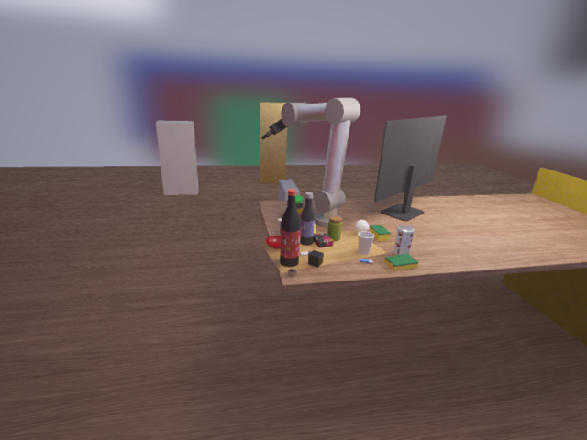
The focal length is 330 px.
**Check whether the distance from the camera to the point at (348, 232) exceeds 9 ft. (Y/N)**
N

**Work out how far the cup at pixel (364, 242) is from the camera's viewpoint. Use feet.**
4.5 ft

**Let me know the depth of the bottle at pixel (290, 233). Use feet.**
4.0 ft

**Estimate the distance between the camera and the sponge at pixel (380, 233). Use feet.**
5.0 ft

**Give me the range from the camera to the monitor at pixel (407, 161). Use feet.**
5.7 ft

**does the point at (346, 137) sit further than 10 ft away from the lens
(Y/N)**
N

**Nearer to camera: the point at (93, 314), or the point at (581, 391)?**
the point at (581, 391)

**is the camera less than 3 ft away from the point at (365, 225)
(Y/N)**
N

